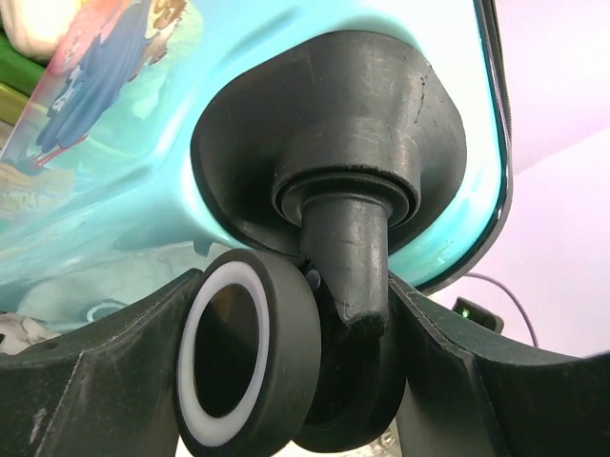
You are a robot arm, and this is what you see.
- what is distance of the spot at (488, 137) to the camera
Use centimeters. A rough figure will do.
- 13 cm
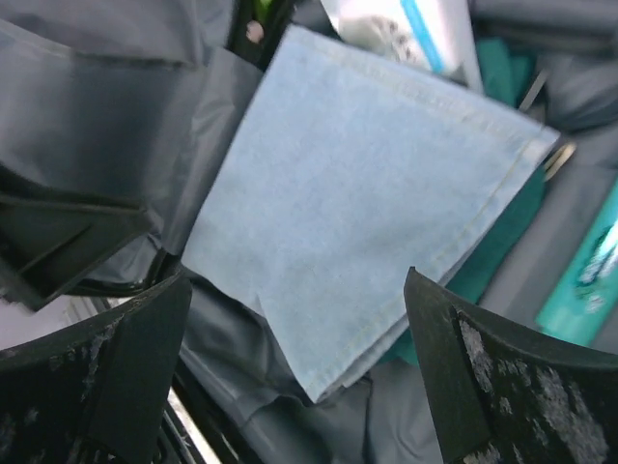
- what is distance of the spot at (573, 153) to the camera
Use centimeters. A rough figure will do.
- 27 cm
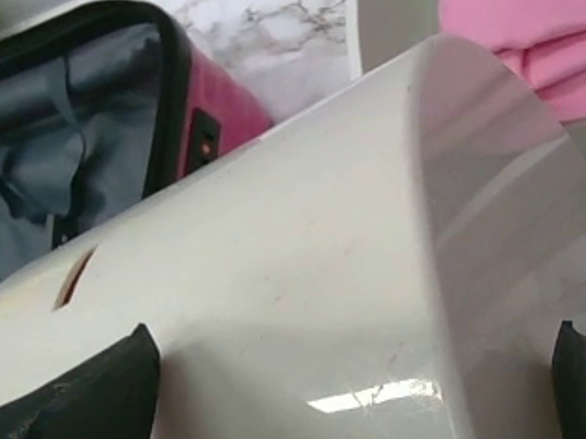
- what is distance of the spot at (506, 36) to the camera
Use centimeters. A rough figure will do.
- 30 cm
